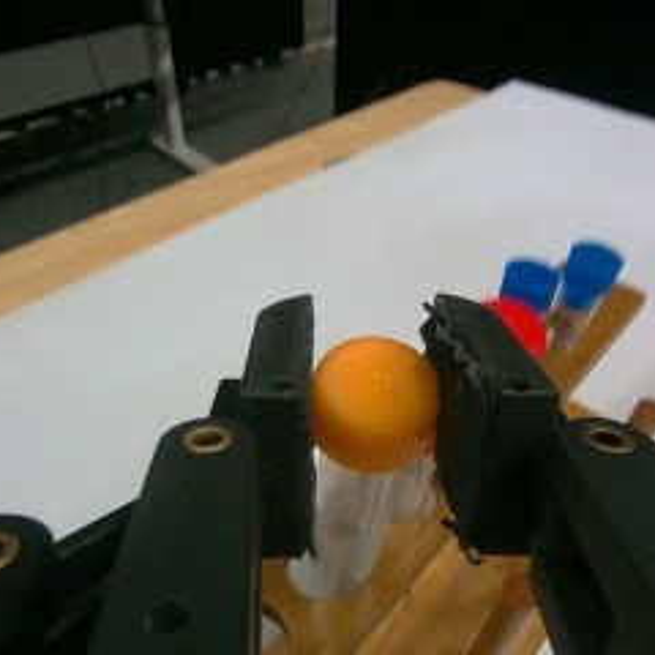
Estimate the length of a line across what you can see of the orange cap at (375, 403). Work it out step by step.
Actual span ≈ 2.1 cm
Endpoints: (375, 337), (375, 473)
Span in the image = 473 - 337 = 136 px
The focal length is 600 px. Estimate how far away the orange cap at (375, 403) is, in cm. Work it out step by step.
Distance = focal length · actual span / span in the image = 600 · 2.1 / 136 = 9.3 cm
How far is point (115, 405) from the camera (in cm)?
30.1
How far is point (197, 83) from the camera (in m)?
2.382
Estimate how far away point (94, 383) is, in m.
0.312
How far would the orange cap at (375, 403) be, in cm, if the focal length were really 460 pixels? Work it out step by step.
Distance = focal length · actual span / span in the image = 460 · 2.1 / 136 = 7.1 cm
